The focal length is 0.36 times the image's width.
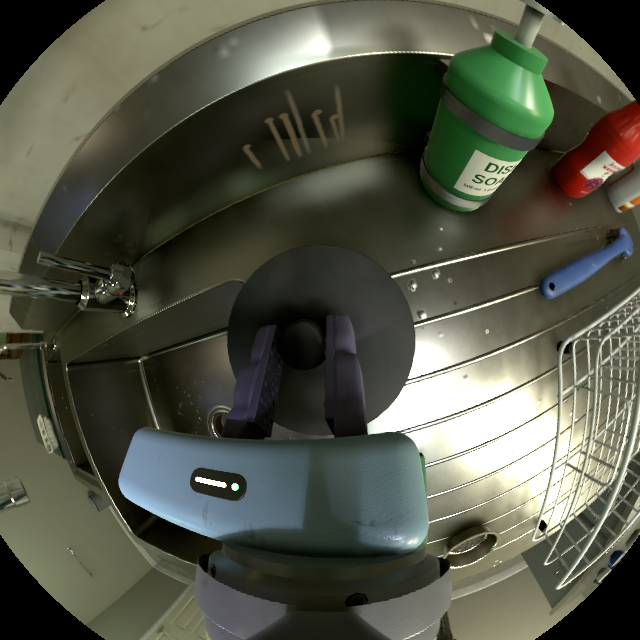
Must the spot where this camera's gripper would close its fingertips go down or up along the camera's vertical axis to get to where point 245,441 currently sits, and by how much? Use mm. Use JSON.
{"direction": "down", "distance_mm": 31}

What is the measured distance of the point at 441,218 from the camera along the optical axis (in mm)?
179

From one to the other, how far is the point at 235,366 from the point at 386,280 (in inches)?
4.31

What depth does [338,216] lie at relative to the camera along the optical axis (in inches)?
7.71

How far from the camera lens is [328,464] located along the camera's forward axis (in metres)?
0.05

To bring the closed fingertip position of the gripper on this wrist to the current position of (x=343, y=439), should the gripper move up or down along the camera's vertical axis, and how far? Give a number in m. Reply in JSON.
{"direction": "down", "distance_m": 0.027}

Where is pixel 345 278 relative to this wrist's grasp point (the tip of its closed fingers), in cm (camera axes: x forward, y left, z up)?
(1.3, -1.0, 2.8)

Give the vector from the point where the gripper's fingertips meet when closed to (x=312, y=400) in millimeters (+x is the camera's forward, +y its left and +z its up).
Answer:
(13, 9, -44)

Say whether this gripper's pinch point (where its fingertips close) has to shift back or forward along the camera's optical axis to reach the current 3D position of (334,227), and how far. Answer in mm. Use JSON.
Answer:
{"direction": "forward", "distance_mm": 77}

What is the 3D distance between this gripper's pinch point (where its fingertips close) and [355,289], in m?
0.03

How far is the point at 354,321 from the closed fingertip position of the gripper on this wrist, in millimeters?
18

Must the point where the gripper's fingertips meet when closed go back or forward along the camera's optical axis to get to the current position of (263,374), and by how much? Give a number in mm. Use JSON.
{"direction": "back", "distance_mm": 25}

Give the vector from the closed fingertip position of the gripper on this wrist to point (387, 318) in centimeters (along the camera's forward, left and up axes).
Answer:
(0.8, -3.4, 0.5)

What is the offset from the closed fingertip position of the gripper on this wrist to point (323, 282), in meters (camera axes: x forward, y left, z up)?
(0.015, 0.002, 0.026)

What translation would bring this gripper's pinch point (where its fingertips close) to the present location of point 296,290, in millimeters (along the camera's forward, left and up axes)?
(17, 18, 21)

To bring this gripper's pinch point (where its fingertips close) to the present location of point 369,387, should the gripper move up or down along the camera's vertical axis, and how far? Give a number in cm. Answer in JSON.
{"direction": "down", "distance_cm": 3.5}

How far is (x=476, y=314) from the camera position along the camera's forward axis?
171 millimetres

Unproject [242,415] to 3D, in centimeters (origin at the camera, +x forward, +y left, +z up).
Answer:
(7.9, 2.9, -3.6)

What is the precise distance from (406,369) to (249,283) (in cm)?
11.1

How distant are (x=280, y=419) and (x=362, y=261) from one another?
0.361ft
